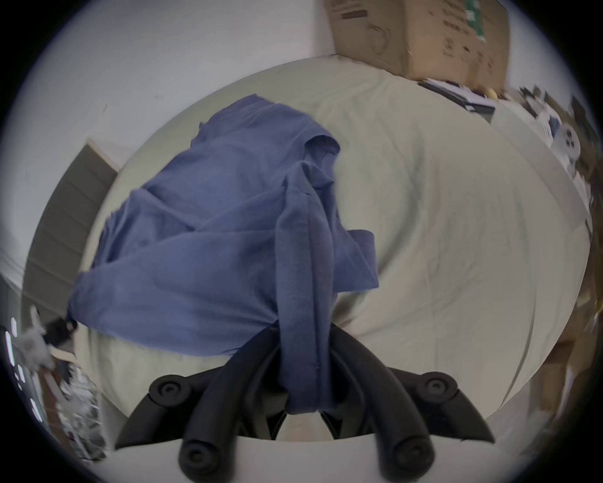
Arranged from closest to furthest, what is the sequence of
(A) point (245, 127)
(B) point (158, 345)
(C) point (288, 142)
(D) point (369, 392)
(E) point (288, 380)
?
(D) point (369, 392), (E) point (288, 380), (B) point (158, 345), (C) point (288, 142), (A) point (245, 127)

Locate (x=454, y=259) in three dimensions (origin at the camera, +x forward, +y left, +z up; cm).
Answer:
(10.8, -12.2, -1.4)

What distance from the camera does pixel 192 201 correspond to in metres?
0.20

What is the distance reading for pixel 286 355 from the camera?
0.08 m

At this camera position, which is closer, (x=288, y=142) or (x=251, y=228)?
(x=251, y=228)

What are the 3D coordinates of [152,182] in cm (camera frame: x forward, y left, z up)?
(25.6, 28.7, 11.4)

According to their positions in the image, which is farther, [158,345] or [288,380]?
[158,345]

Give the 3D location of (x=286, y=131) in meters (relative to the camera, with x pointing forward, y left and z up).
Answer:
(0.205, 0.019, 0.144)

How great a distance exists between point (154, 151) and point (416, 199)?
2.424ft

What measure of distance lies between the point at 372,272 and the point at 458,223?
0.315 ft

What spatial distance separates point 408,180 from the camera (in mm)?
148

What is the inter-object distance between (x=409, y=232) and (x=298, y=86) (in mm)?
420

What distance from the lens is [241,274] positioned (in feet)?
0.46

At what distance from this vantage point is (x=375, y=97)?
0.766 feet

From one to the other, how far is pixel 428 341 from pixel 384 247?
0.257ft

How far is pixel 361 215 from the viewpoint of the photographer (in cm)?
14.4

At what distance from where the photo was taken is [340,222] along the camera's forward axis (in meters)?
0.14

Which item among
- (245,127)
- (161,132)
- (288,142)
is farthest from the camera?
(161,132)

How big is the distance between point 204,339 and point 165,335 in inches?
2.10

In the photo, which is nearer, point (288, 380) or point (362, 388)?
point (362, 388)

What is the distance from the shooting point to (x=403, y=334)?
99mm

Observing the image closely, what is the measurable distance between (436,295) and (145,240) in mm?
342

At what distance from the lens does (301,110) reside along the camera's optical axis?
25.0 cm
